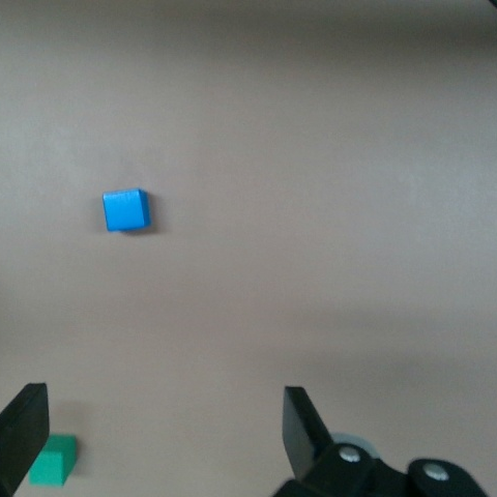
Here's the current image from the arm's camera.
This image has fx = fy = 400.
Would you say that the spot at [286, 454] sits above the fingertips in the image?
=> no
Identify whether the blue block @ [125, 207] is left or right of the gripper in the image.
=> left
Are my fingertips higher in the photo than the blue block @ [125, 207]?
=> no
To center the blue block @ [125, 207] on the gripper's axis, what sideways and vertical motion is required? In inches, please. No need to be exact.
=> left: 3 / up: 3
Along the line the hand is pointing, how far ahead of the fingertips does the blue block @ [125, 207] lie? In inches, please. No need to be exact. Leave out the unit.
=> 14
